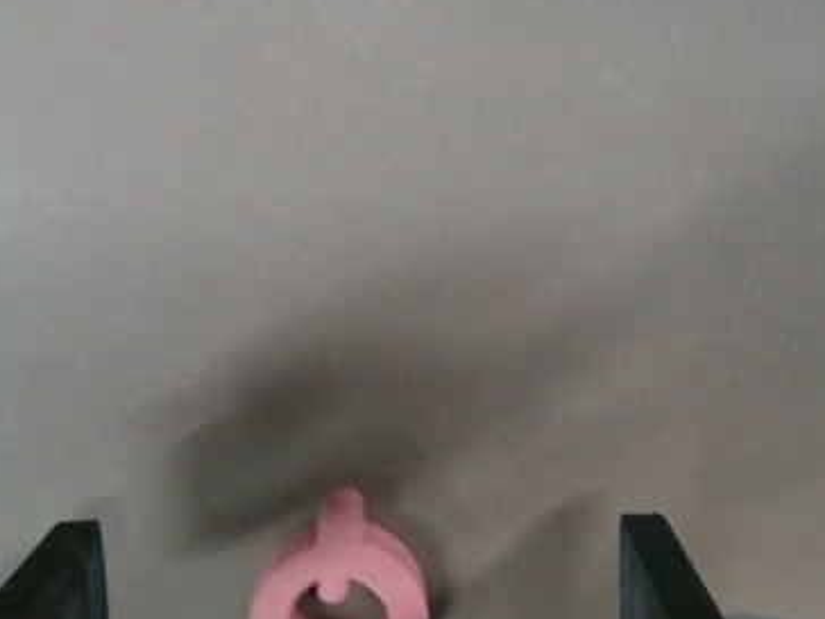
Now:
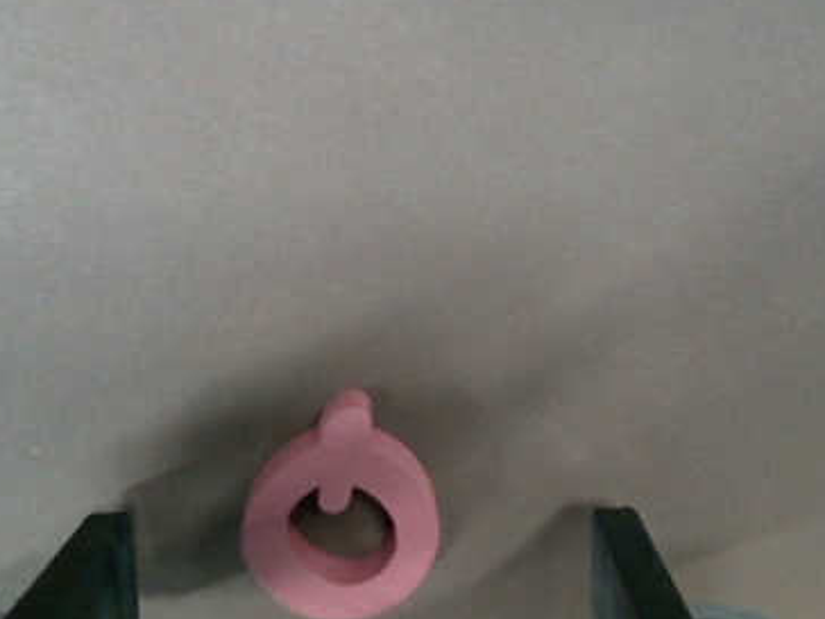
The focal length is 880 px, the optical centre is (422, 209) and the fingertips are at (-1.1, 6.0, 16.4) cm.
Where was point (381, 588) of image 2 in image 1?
out of view
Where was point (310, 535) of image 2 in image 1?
[311, 617]
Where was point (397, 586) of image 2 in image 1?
out of view
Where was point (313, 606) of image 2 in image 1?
out of view
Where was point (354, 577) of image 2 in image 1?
out of view
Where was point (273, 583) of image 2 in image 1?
out of view
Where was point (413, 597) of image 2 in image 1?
out of view
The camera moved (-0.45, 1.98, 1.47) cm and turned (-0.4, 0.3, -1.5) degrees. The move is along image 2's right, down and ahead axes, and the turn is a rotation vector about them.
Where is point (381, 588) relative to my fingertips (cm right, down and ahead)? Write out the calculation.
Match in image 1: out of view, so can't triangulate
Estimated depth ≈ 14.8 cm
Right of the camera = (x − centre x) × depth / focal length = (381 − 422) × 14.8 / 880 = -0.7 cm
Down from the camera = (y − centre y) × depth / focal length = (588 − 209) × 14.8 / 880 = 6.4 cm
From the fingertips = (right, down, depth) − fingertips = (-0.7, 6.4, 14.8) − (-1.1, 6.0, 16.4) = (0.4, 0.4, -1.6) cm
Would closing now pinch that exact spot? yes
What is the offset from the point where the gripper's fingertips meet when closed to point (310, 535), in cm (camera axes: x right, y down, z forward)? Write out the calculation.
Match in image 1: (311, 617)
Lens distortion: small
With the camera's turn undone = (311, 617) rotated by (0.4, -0.3, 1.5) degrees = (296, 607)
Parallax in y = 607 − 535 = 72 px
Pixels from centre = 607 − 209 = 398 px
Depth = (focal length × move down − pixels from centre × move ahead) / parallax = (880 × 1.98 − 398 × 1.47) / 72 = (1742.4 − 585.06) / 72 = 1157.34 / 72 = 16.1 cm
Right of the camera = (x − centre x) × depth / focal length = (310 − 422) × 16.1 / 880 = -2.0 cm
Down from the camera = (y − centre y) × depth / focal length = (535 − 209) × 16.1 / 880 = 6.0 cm
From the fingertips = (right, down, depth) − fingertips = (-2.0, 6.0, 16.1) − (-1.1, 6.0, 16.4) = (-0.9, 0.0, -0.3) cm
Would closing now pinch that exact spot? yes
